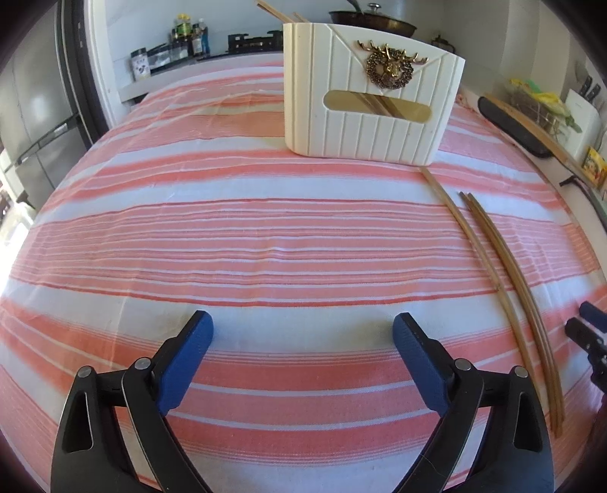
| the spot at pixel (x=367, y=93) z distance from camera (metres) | 0.150 |
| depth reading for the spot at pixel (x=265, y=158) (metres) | 0.197 |
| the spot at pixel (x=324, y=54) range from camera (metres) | 0.125 |
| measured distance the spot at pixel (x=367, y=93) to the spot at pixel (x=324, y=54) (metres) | 0.047 |
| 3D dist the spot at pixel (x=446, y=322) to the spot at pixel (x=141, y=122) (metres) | 0.494 |
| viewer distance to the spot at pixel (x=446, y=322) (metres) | 0.110 |
